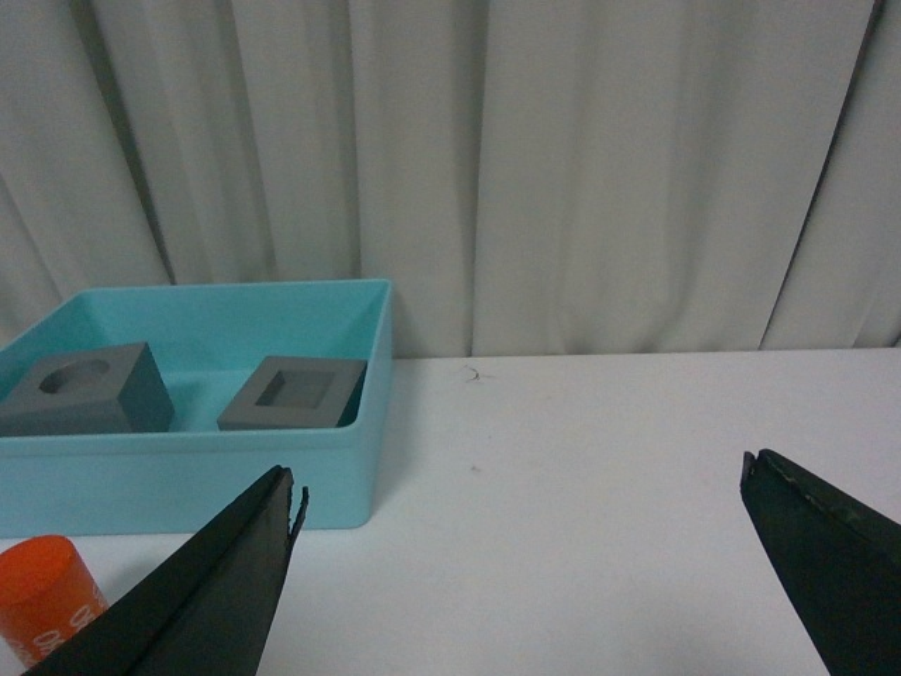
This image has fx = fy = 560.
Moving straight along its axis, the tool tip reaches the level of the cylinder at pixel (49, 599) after 4.4 in.
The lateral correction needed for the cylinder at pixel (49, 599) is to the left.
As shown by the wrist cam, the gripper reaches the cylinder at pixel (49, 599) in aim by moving down.
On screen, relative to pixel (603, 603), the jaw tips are higher.
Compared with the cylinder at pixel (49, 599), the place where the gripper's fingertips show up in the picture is higher.
